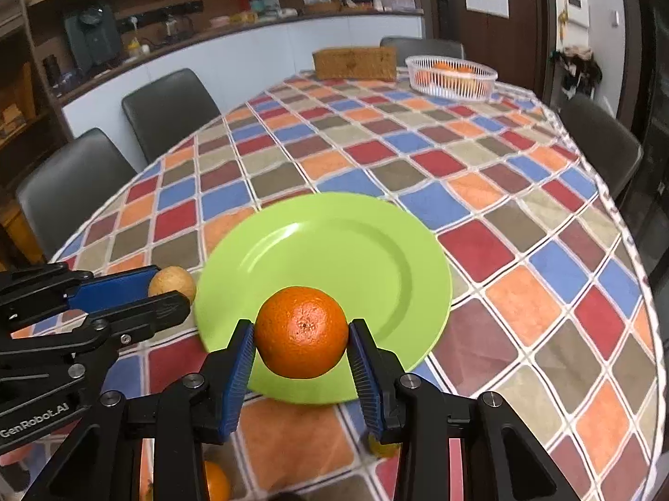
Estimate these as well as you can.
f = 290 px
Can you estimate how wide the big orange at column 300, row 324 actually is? 0.037 m
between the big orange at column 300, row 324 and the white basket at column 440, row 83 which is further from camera the white basket
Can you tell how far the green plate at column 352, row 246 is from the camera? 0.271 m
